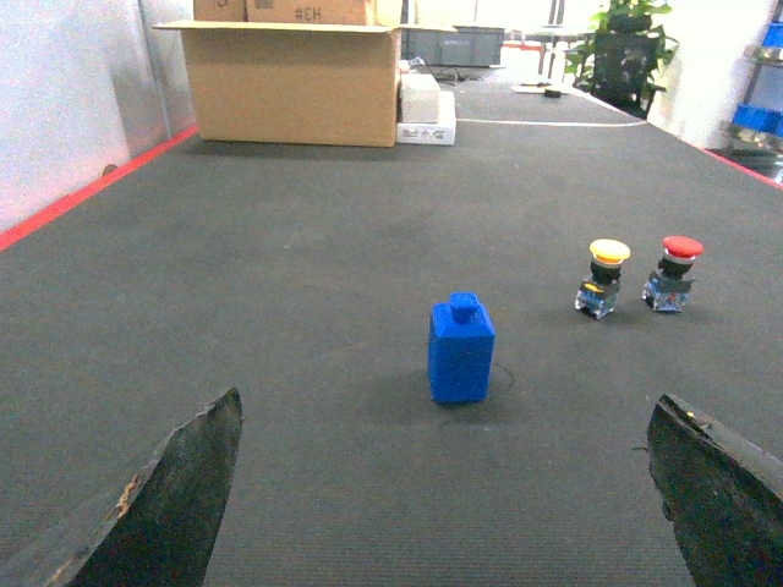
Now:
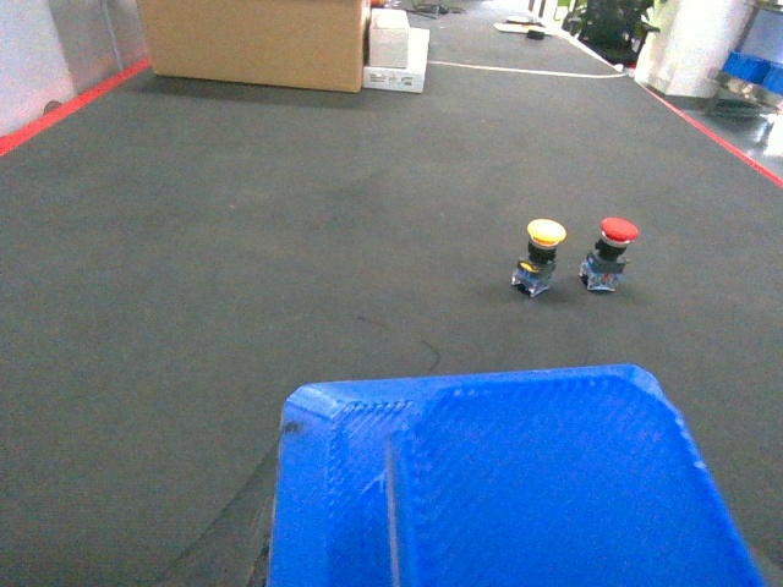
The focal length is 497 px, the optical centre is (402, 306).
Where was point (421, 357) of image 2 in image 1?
[495, 378]
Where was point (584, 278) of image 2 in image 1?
[648, 299]
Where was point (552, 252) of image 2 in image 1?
[617, 271]
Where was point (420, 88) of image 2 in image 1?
[451, 141]
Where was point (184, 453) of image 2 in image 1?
[264, 475]
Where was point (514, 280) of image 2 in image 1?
[577, 303]
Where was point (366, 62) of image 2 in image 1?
[399, 120]
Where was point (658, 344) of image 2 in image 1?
[739, 359]
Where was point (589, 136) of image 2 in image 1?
[622, 175]
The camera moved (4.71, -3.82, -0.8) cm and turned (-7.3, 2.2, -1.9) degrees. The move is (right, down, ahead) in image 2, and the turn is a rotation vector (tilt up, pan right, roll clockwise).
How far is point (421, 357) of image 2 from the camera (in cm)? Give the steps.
Same point in image 1: (495, 378)
Lens distortion: small
With the camera's turn undone = (495, 378) rotated by (7.3, -2.2, 1.9) degrees = (473, 317)
Disparity in x = 473 − 421 = 52 px
Pixels from centre = 473 − 402 = 71 px
Depth = (focal length × move right − pixels from centre × move ahead) ÷ disparity = (497 × 4.71 − 71 × (-0.8)) ÷ 52 = (2340.87 − (-56.8)) ÷ 52 = 2397.67 ÷ 52 = 46.1 cm
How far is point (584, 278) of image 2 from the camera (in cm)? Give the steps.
Same point in image 1: (648, 299)
Lens distortion: small
With the camera's turn undone = (648, 299) rotated by (7.3, -2.2, 1.9) degrees = (628, 244)
Disparity in x = 628 − 584 = 44 px
Pixels from centre = 628 − 402 = 226 px
Depth = (focal length × move right − pixels from centre × move ahead) ÷ disparity = (497 × 4.71 − 226 × (-0.8)) ÷ 44 = (2340.87 − (-180.8)) ÷ 44 = 2521.67 ÷ 44 = 57.3 cm
